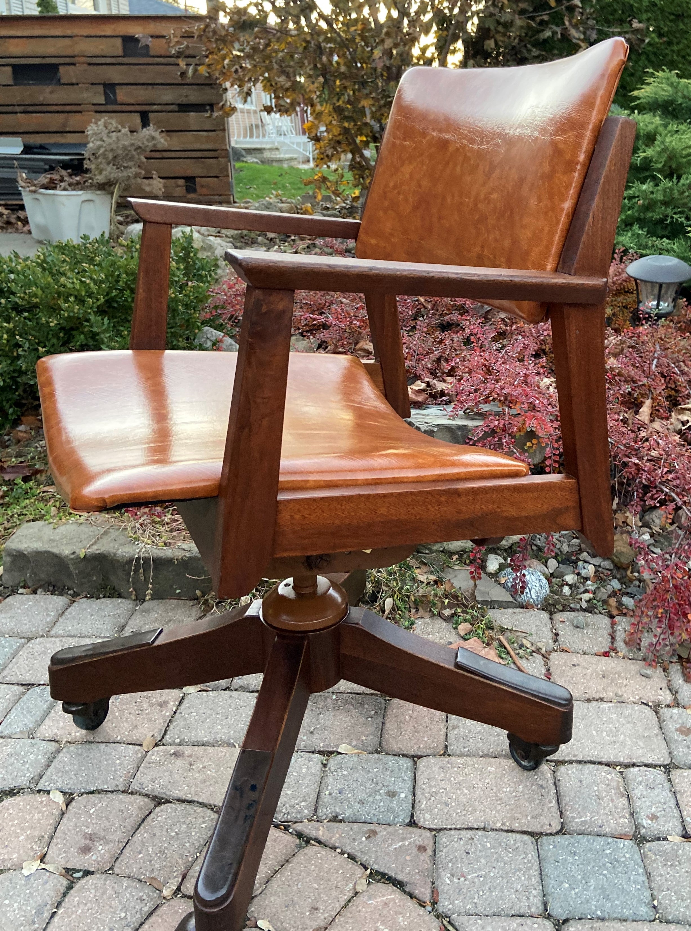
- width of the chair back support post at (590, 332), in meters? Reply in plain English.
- Looks like 0.05 m.
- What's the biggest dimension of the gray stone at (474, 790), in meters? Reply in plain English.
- Around 0.17 m, longest side.
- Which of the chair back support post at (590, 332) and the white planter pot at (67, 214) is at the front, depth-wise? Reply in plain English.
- I'd say the chair back support post.
